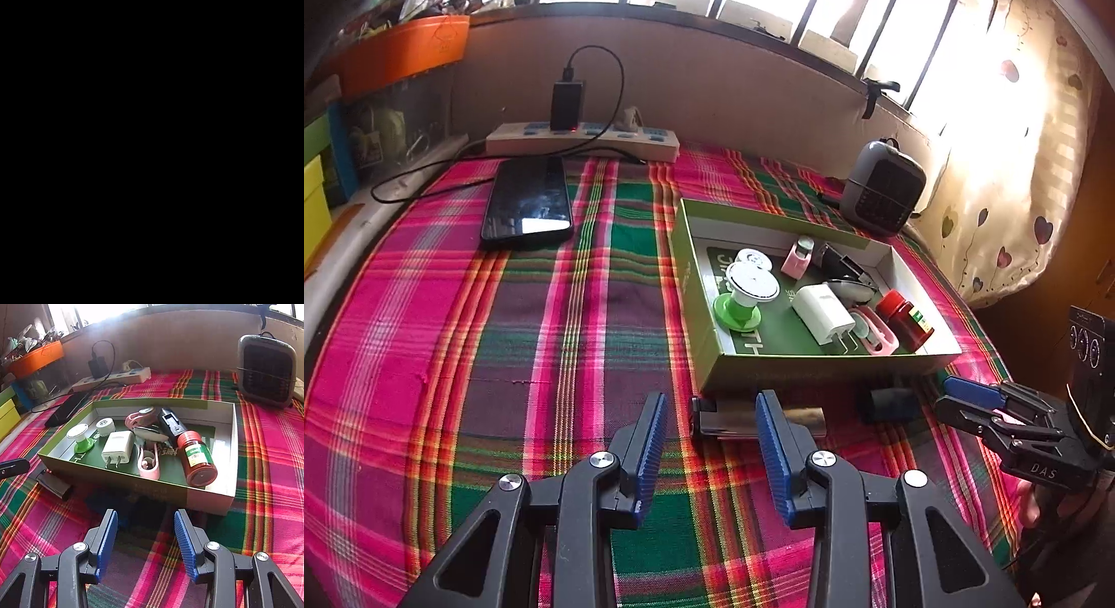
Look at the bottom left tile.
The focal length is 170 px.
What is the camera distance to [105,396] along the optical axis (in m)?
0.39

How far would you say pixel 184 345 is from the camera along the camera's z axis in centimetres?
41.7

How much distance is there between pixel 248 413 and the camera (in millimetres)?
253

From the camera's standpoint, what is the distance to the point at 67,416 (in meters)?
0.34

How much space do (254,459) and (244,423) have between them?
8.2 cm

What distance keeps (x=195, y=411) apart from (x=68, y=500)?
0.685ft

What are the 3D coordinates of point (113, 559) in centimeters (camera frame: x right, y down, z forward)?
(-3.3, 9.0, 12.5)

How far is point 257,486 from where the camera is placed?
0.503 ft

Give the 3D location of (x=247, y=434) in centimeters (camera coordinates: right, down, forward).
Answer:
(13.5, -3.3, 21.4)

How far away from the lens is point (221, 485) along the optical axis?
0.16 metres

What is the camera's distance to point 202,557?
69mm

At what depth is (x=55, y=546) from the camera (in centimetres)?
13.8

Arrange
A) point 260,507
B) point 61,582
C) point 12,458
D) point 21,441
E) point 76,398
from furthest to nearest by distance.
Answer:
point 76,398
point 21,441
point 12,458
point 260,507
point 61,582

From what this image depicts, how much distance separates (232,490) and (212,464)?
37mm

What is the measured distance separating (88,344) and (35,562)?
2.193 ft

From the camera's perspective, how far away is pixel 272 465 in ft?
0.55

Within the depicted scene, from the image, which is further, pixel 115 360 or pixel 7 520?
pixel 115 360

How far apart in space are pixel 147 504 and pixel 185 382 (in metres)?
0.32

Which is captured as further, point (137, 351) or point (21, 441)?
point (137, 351)

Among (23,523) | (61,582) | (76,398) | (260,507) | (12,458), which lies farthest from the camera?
(76,398)

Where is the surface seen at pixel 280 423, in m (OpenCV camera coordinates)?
(0.216, -0.060, 0.224)

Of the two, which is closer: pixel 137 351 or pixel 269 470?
pixel 269 470

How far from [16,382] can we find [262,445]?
0.76 m
